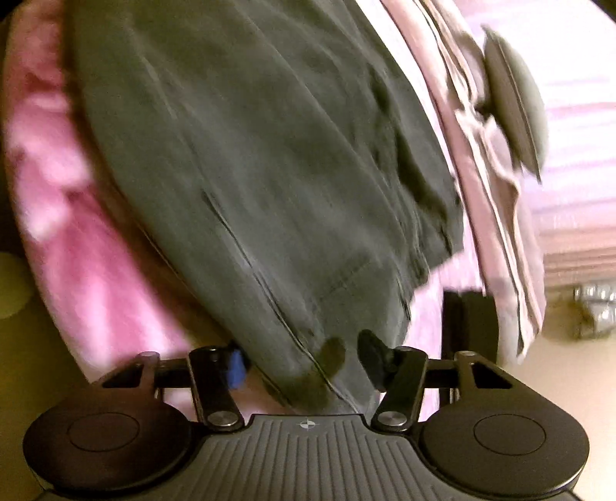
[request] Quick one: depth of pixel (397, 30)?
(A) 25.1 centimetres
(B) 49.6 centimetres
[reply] (B) 49.6 centimetres
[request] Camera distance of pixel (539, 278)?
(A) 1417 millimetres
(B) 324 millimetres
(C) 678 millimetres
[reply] (C) 678 millimetres
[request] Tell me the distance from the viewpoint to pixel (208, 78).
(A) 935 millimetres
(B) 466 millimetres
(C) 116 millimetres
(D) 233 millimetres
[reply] (C) 116 millimetres
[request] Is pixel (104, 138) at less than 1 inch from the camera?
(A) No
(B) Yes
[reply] (A) No
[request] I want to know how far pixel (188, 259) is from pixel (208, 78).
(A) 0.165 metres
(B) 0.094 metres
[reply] (B) 0.094 metres
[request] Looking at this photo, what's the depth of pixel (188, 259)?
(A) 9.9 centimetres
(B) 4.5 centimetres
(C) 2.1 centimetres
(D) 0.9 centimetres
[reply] (A) 9.9 centimetres
